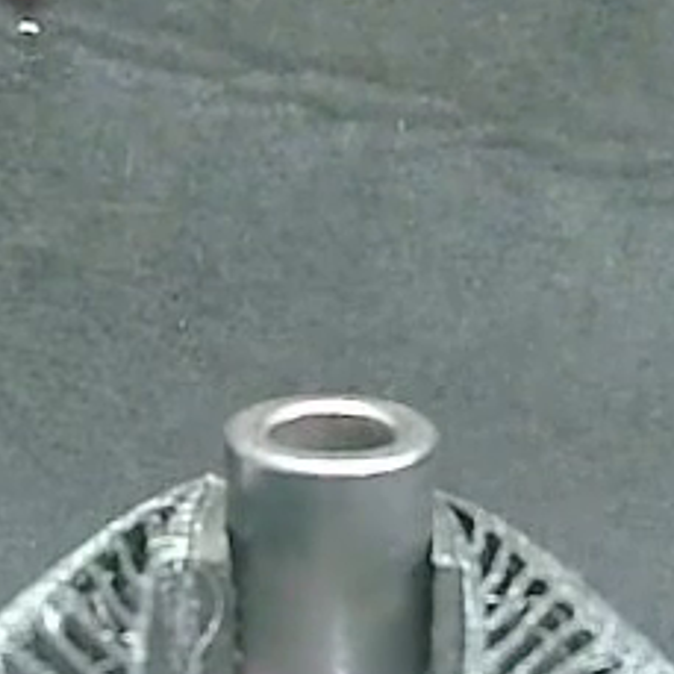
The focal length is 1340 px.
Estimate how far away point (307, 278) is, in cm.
28.4
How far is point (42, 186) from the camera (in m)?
0.283
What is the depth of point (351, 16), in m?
0.294
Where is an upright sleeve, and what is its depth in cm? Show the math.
Pixel: (331, 640)
Endpoints: (233, 618), (434, 618)
Size in the image = 434 - 233 = 201 px
Real size: about 1.9 cm
Depth = focal length * real size / size in the image = 1340 * 1.9 / 201 = 12.7 cm
